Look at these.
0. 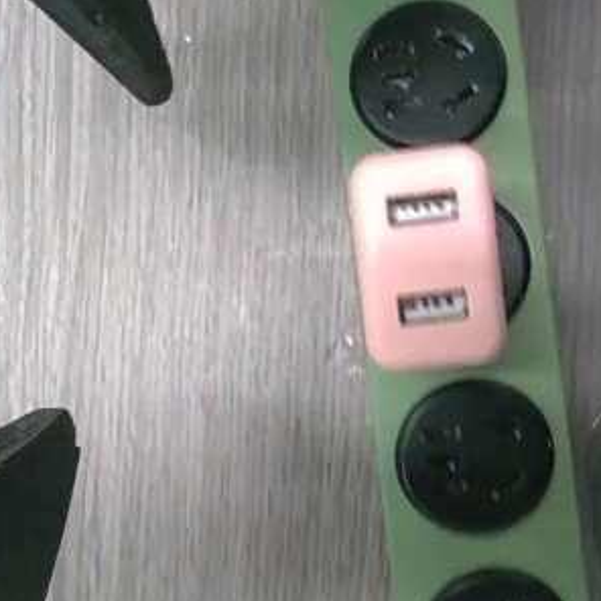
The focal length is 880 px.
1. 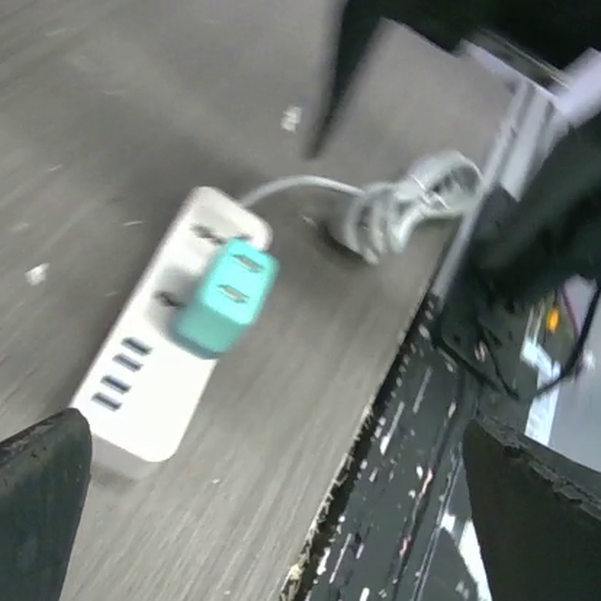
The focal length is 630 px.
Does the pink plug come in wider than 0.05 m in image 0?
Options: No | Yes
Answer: No
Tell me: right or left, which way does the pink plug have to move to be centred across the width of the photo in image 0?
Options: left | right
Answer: left
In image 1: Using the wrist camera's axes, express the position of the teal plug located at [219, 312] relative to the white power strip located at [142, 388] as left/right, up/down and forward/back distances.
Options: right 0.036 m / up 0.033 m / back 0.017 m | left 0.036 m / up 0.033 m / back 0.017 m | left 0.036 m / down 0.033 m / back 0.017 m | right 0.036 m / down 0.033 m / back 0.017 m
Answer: right 0.036 m / up 0.033 m / back 0.017 m
